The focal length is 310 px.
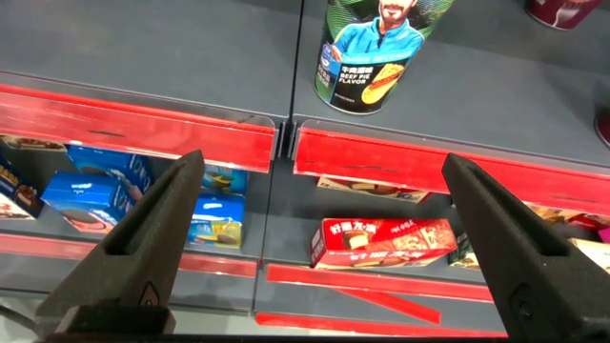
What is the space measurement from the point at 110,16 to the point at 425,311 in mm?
771

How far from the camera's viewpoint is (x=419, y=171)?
0.252m

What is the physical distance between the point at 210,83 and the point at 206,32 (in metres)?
0.062

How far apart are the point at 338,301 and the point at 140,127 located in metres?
0.608

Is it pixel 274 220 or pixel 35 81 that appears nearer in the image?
pixel 35 81

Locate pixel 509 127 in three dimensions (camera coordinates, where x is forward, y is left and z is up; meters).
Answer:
(0.269, -0.180, 0.039)

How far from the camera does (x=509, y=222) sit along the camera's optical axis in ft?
0.284

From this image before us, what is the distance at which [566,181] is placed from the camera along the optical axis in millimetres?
262

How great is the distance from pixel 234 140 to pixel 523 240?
198 millimetres

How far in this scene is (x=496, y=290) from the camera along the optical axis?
0.298 feet

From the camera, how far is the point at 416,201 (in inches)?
26.79

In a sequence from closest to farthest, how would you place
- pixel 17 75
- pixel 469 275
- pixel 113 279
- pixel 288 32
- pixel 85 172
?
pixel 113 279 < pixel 17 75 < pixel 288 32 < pixel 85 172 < pixel 469 275

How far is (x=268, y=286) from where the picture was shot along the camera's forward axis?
0.678 meters

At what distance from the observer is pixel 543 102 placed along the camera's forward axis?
29.4 cm

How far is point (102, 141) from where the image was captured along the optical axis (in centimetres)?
23.8

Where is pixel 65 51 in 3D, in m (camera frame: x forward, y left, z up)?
(0.238, 0.183, 0.092)

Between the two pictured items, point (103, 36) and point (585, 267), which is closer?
point (585, 267)

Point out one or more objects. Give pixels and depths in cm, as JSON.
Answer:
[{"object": "red box", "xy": [382, 242], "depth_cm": 51.4}]
